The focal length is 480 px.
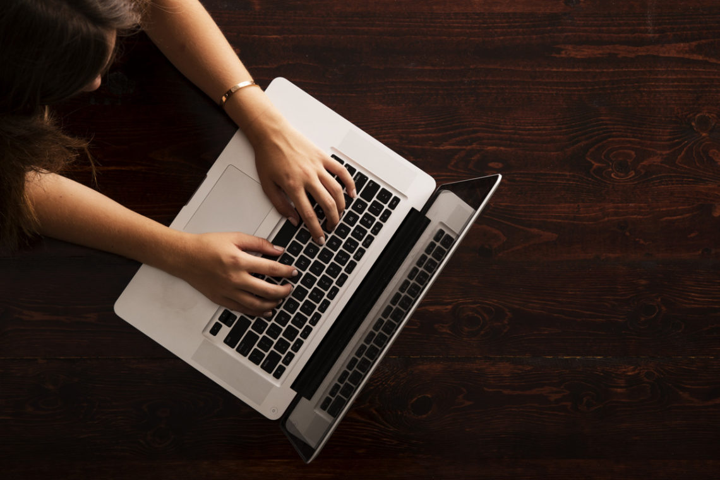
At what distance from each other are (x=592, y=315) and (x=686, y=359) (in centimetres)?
20

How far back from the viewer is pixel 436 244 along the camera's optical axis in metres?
0.74

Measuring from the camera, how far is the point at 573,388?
0.92 meters

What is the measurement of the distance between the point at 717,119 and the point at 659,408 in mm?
572

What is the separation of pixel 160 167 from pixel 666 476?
3.65ft

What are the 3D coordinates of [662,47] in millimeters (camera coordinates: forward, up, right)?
(939, 374, 589)

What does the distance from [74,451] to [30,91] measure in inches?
25.5

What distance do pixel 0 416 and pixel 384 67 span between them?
0.95 m

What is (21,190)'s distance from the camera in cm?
71

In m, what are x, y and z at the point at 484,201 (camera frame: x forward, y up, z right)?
(0.67, 0.05, 0.17)

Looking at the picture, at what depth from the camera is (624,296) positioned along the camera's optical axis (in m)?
0.93

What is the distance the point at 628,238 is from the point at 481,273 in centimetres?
29

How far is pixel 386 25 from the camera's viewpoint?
0.92 metres

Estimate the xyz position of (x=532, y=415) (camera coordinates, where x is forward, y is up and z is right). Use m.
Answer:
(0.91, -0.33, 0.33)

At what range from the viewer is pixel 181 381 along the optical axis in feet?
2.89

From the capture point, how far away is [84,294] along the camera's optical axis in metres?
0.88

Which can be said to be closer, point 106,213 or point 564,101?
point 106,213

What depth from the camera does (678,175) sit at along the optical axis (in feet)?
3.09

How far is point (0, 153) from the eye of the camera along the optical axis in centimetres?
67
